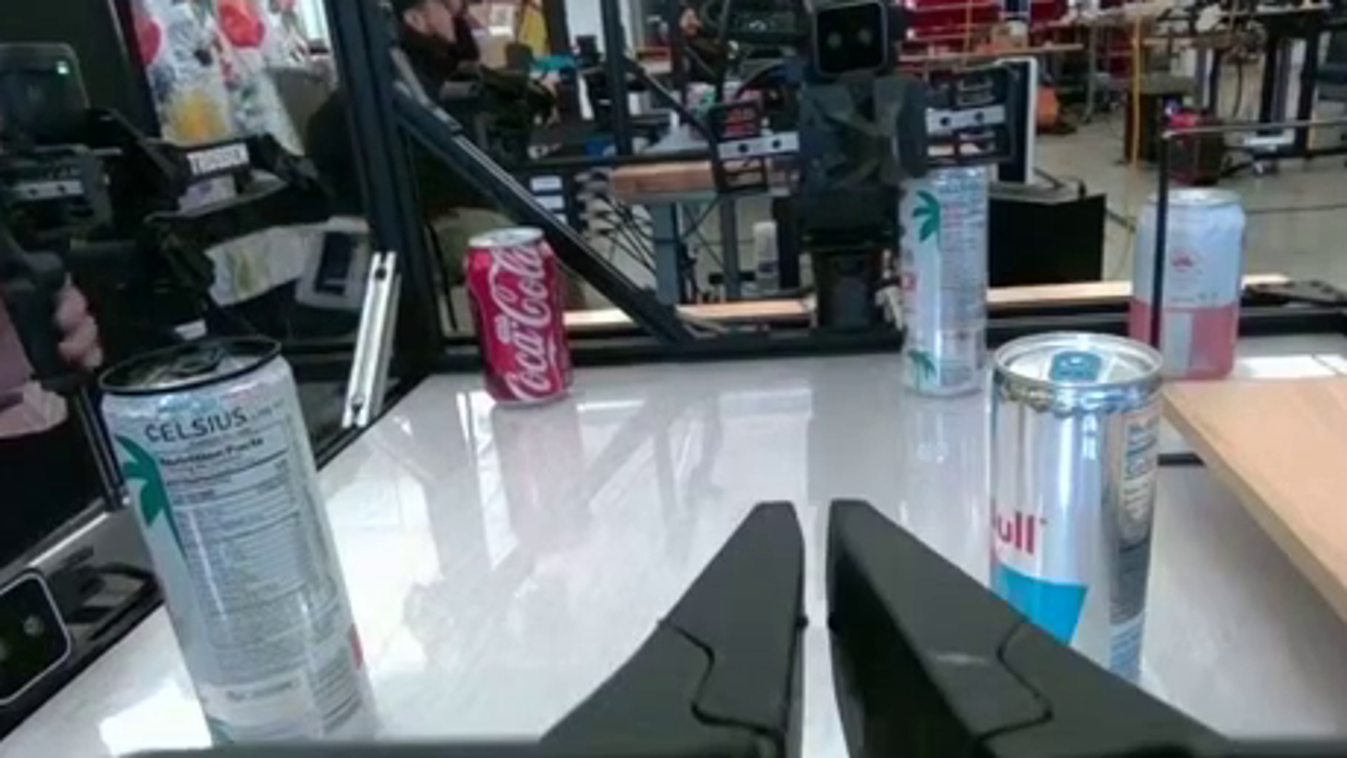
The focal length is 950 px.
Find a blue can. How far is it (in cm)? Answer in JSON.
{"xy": [1073, 496], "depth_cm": 29.2}
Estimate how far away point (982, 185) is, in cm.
61.5
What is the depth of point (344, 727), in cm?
35.1
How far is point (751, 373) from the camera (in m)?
0.744
